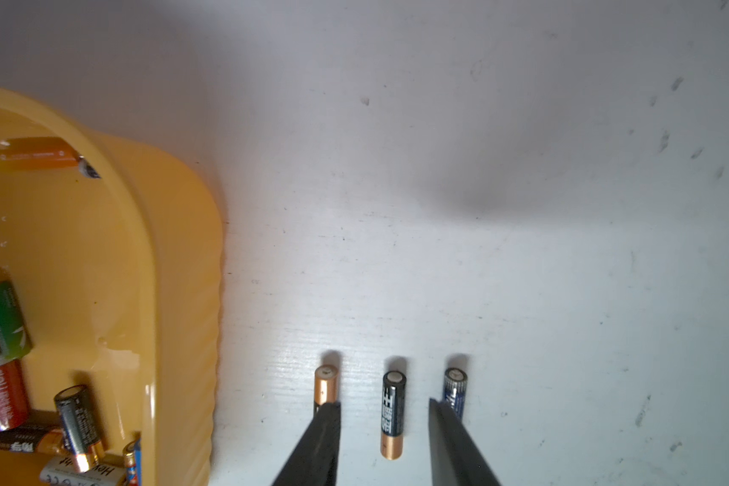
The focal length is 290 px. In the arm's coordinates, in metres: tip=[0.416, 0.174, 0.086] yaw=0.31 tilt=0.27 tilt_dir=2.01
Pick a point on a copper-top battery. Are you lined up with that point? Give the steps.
Copper-top battery: at (393, 400)
Where the gripper would land: (385, 320)
Error right in the image ≈ 0.005 m
Error up in the image ≈ -0.038 m
Image right, in the arm's axes = (cos(yaw), sin(yaw)) = (cos(0.31), sin(0.31)) = (0.952, 0.305)
Image up, in the arm's axes = (-sin(yaw), cos(yaw)) = (-0.305, 0.952)
Move = error right * image right + error up * image up = 0.005 * (0.952, 0.305) + (-0.038) * (-0.305, 0.952) = (0.016, -0.035) m
Goal = tip + move = (0.416, 0.174) + (0.016, -0.035) = (0.432, 0.139) m
Length of the move = sqrt(0.016^2 + (-0.035)^2) = 0.038 m
Lined up (within 0.02 m)? 0.038 >= 0.02, so no
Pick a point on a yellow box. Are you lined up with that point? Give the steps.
Yellow box: at (106, 249)
Where the gripper would land: (385, 320)
Error right in the image ≈ -0.158 m
Error up in the image ≈ 0.038 m
Image right, in the arm's axes = (cos(yaw), sin(yaw)) = (cos(0.31), sin(0.31)) = (0.952, 0.305)
Image up, in the arm's axes = (-sin(yaw), cos(yaw)) = (-0.305, 0.952)
Move = error right * image right + error up * image up = -0.158 * (0.952, 0.305) + 0.038 * (-0.305, 0.952) = (-0.162, -0.012) m
Goal = tip + move = (0.416, 0.174) + (-0.162, -0.012) = (0.254, 0.162) m
Length of the move = sqrt((-0.162)^2 + (-0.012)^2) = 0.162 m
Lined up (within 0.02 m)? 0.162 >= 0.02, so no
